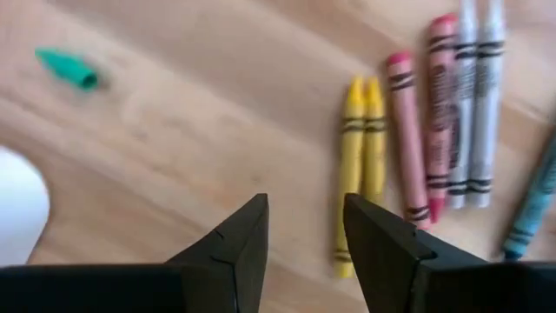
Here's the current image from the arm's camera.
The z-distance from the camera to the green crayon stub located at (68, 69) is 5 inches.
